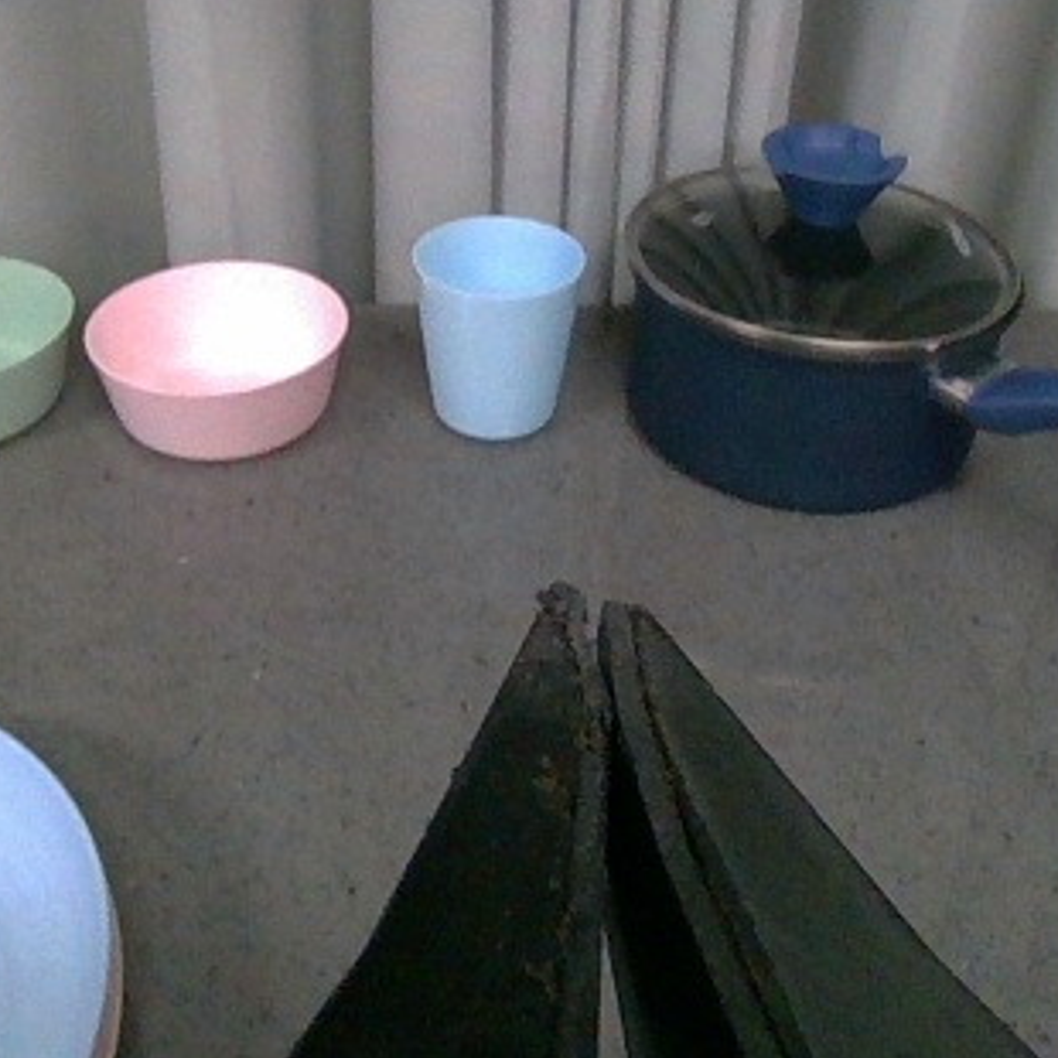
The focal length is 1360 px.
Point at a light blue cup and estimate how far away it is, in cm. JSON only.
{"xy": [496, 305], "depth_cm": 56.4}
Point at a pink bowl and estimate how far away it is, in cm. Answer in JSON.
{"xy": [216, 356], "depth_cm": 65.1}
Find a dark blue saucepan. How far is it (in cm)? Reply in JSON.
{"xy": [824, 247], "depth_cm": 58.2}
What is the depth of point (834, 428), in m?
0.54
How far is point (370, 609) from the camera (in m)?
0.52
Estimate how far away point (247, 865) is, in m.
0.41
